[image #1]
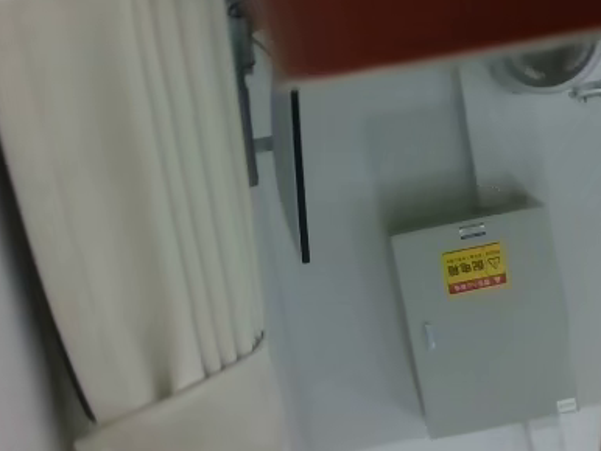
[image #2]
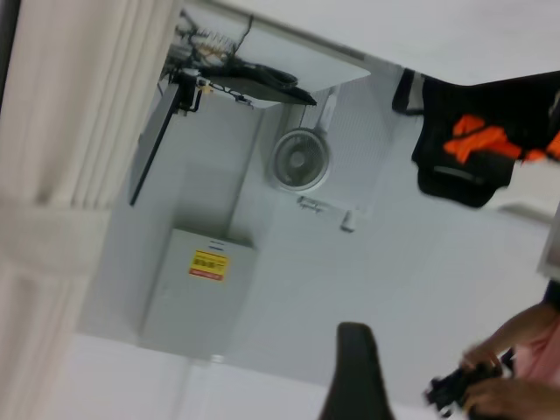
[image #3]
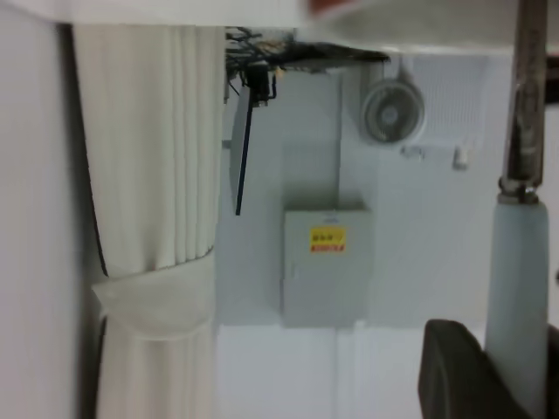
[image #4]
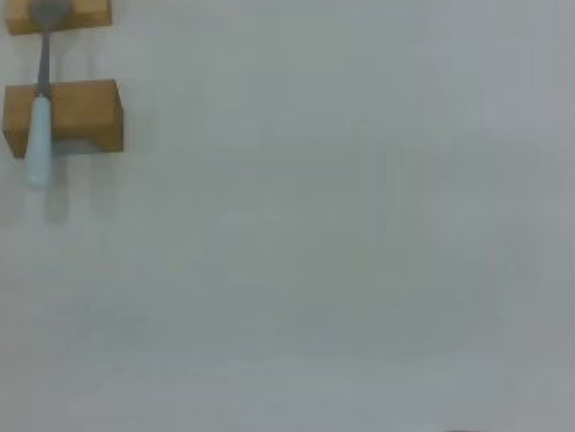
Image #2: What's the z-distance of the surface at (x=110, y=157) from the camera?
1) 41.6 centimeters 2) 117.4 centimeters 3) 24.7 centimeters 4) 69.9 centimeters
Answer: 4
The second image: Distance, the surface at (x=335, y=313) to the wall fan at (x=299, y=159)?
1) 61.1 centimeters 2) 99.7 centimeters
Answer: 2
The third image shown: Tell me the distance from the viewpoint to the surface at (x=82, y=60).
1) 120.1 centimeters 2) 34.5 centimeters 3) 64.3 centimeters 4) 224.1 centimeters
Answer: 3
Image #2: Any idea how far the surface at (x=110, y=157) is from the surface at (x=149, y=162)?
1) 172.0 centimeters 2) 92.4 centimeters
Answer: 2
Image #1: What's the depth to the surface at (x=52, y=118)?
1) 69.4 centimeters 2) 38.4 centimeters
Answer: 1
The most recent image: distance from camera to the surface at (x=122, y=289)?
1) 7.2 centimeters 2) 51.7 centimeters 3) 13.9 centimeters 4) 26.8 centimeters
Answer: 2
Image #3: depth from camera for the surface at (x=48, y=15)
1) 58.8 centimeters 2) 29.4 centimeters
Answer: 1
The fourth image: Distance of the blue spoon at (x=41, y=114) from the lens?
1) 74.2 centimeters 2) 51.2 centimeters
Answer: 2
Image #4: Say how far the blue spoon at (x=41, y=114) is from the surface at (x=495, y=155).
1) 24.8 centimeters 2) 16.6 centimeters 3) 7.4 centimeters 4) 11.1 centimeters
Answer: 1
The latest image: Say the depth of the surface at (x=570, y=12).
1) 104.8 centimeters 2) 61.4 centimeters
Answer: 2
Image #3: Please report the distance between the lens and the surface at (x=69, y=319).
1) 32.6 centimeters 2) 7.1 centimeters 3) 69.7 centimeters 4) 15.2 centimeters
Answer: 3
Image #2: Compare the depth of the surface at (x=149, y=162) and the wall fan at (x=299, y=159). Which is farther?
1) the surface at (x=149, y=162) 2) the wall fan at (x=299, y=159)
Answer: 2
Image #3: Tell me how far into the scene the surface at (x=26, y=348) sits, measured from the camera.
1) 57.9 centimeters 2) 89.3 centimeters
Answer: 1
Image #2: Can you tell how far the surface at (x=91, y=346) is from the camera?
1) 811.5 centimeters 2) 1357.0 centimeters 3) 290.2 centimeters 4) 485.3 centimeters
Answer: 3
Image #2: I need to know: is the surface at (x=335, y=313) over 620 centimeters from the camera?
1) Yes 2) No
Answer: 2
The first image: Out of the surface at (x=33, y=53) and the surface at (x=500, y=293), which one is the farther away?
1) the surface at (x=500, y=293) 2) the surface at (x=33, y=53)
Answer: 1
